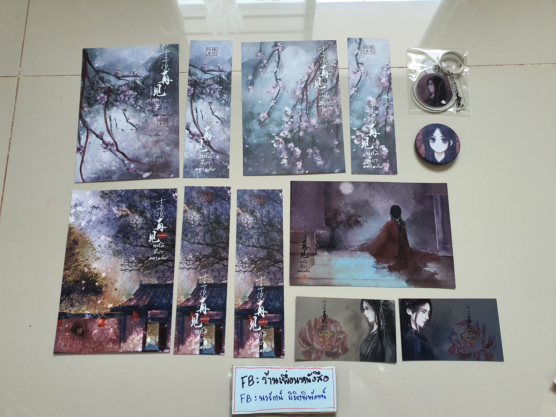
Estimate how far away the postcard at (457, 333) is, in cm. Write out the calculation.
Edge pixels: (400, 329), (500, 329)
Real size ≈ 8.9 cm
Size in pixels = 500 - 400 = 100 px
Focal length ≈ 420 px
Distance = focal length · real size / size in pixels = 420 · 8.9 / 100 = 37.4 cm
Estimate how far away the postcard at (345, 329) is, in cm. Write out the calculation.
Edge pixels: (295, 329), (395, 332)
Real size ≈ 9.0 cm
Size in pixels = √((395 - 295)² + (332 - 329)²) = 100 px
Distance = focal length · real size / size in pixels = 420 · 9.0 / 100 = 37.8 cm
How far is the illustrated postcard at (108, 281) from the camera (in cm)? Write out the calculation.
Edge pixels: (115, 190), (115, 353)
Real size ≈ 15.1 cm
Size in pixels = 353 - 190 = 163 px
Distance = focal length · real size / size in pixels = 420 · 15.1 / 163 = 38.9 cm
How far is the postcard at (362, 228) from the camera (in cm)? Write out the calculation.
Edge pixels: (289, 232), (451, 235)
Real size ≈ 15.4 cm
Size in pixels = √((451 - 289)² + (235 - 232)²) = 162 px
Distance = focal length · real size / size in pixels = 420 · 15.4 / 162 = 39.9 cm
